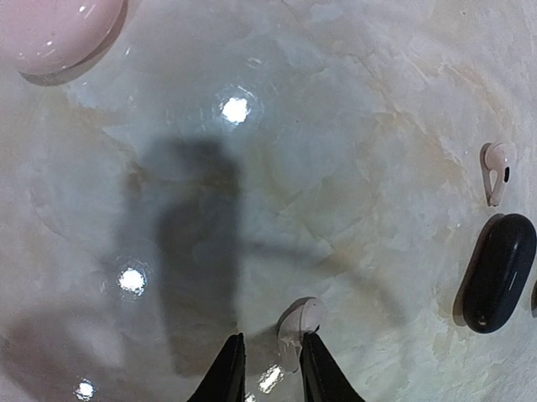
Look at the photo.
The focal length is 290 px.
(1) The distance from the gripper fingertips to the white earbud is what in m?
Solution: approx. 0.015 m
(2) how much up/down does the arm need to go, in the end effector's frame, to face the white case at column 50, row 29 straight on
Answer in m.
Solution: up by 0.108 m
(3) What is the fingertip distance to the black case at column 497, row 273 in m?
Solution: approx. 0.112 m
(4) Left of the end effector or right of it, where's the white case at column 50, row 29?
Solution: left
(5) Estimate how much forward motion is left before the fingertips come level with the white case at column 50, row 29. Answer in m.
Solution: approx. 0.008 m
